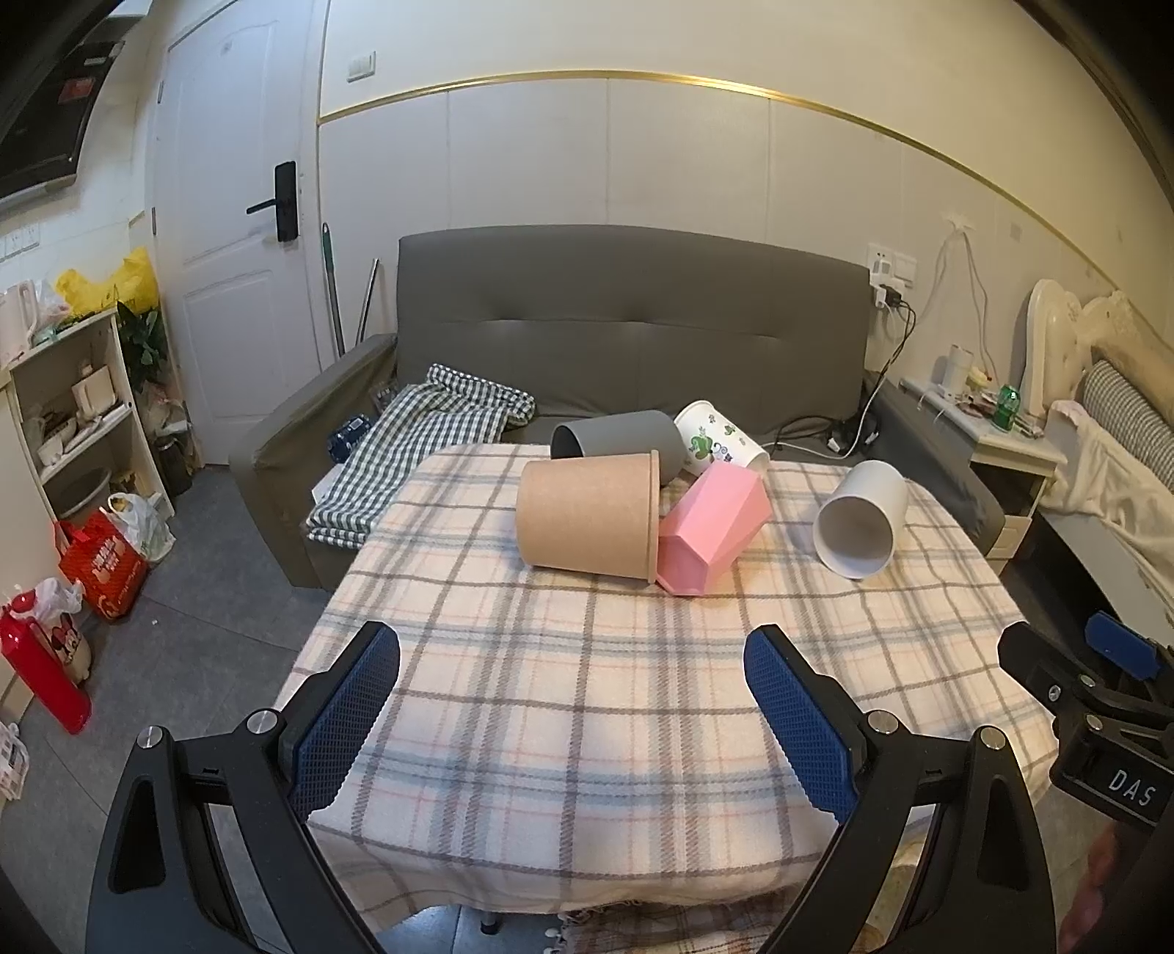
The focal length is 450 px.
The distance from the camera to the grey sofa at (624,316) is 93.2 cm.
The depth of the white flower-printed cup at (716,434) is 38.5 cm.
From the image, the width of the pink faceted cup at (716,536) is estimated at 5.5 cm.
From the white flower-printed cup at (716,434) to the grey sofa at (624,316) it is 64.8 cm.
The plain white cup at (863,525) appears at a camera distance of 31.3 cm.
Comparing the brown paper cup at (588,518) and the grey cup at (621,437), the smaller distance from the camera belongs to the brown paper cup.
